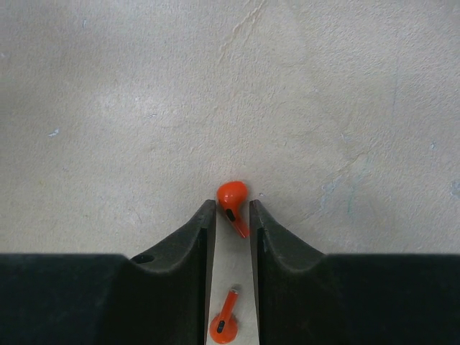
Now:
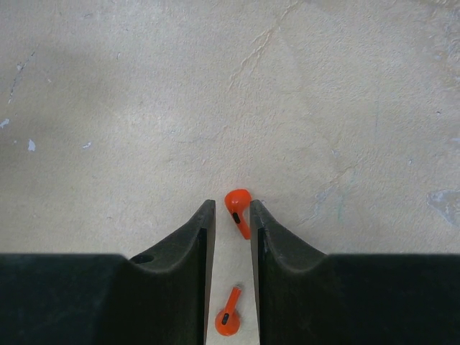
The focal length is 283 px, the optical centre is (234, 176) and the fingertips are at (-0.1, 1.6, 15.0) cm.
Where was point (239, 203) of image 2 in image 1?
[233, 198]
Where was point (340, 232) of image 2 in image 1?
[350, 228]
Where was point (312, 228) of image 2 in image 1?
[318, 223]
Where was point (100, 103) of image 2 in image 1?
[67, 83]
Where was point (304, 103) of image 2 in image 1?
[309, 77]
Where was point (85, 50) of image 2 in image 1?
[43, 17]
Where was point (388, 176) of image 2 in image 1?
[406, 163]
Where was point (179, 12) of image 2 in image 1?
out of view
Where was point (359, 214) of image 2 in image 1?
[371, 207]
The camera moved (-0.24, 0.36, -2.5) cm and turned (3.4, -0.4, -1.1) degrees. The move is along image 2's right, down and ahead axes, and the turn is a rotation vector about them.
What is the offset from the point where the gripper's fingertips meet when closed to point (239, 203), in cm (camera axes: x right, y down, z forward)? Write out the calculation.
Match in image 1: (233, 198)
Lens distortion: small
Without the rotation = (233, 198) rotated by (-3.4, 0.4, 1.1) degrees = (234, 215)
Parallax in y = 215 − 203 = 12 px
Pixels from centre = 215 − 176 = 39 px
Depth = (focal length × move down − pixels from centre × move ahead) / parallax = (283 × 0.36 − 39 × (-2.5)) / 12 = (101.88 − (-97.5)) / 12 = 199.38 / 12 = 16.6 cm
Right of the camera = (x − centre x) × depth / focal length = (239 − 234) × 16.6 / 283 = 0.3 cm
Down from the camera = (y − centre y) × depth / focal length = (203 − 176) × 16.6 / 283 = 1.6 cm
Offset = (right, down, depth) − fingertips = (0.3, 1.6, 16.6) − (-0.1, 1.6, 15.0) = (0.4, 0.0, 1.6) cm
Is that point where the fingertips would close? maybe
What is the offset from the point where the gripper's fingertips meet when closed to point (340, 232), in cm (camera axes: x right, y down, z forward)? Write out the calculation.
Match in image 1: (350, 228)
Lens distortion: small
Without the rotation = (350, 228) rotated by (-3.4, 0.4, 1.1) degrees = (353, 248)
Parallax in y = 248 − 232 = 16 px
Pixels from centre = 248 − 176 = 72 px
Depth = (focal length × move down − pixels from centre × move ahead) / parallax = (283 × 0.36 − 72 × (-2.5)) / 16 = (101.88 − (-180)) / 16 = 281.88 / 16 = 17.6 cm
Right of the camera = (x − centre x) × depth / focal length = (340 − 234) × 17.6 / 283 = 6.6 cm
Down from the camera = (y − centre y) × depth / focal length = (232 − 176) × 17.6 / 283 = 3.5 cm
Offset = (right, down, depth) − fingertips = (6.6, 3.5, 17.6) − (-0.1, 1.6, 15.0) = (6.7, 1.9, 2.6) cm
Is that point where the fingertips would close? no
